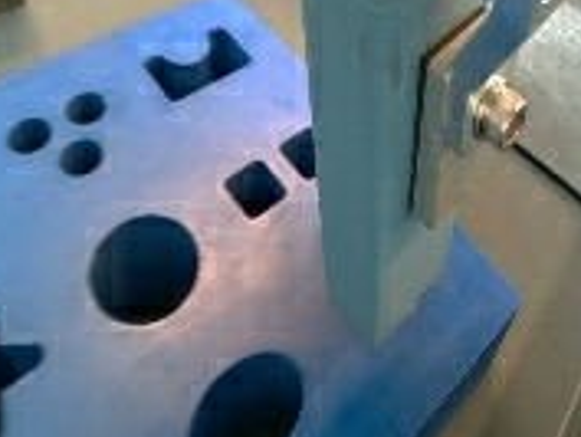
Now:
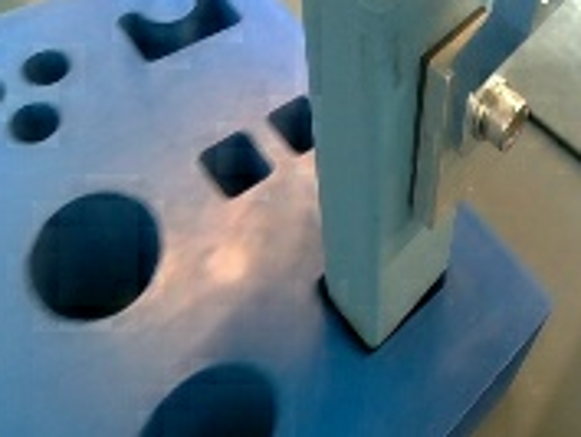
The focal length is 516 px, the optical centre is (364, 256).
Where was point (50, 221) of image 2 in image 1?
[104, 242]
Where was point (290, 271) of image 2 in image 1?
[307, 277]
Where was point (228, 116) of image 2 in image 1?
[245, 148]
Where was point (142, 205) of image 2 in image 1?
[180, 225]
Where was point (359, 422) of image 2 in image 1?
[369, 395]
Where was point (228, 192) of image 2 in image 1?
[250, 213]
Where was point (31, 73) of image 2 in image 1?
[72, 114]
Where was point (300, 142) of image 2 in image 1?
[307, 169]
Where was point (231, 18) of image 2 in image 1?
[242, 60]
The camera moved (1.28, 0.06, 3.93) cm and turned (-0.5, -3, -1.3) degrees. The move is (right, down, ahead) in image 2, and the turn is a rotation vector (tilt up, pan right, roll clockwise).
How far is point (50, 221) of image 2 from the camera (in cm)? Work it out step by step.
In image 1: (104, 242)
Lens distortion: small, but non-square pixels can throw off triangulation
Estimated depth ≈ 17.7 cm
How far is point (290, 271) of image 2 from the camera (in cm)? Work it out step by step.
In image 1: (307, 277)
Lens distortion: small
Without the rotation = (307, 277) rotated by (0.5, 3, 1.3) degrees = (334, 271)
Parallax in x = 334 - 290 = 44 px
Pixels from centre = 334 - 364 = -30 px
Depth = (focal length × move right - pixels from centre × move ahead) / parallax = (516 × 1.28 - (-30) × 3.93) / 44 = (660.48 - (-117.9)) / 44 = 778.38 / 44 = 17.7 cm
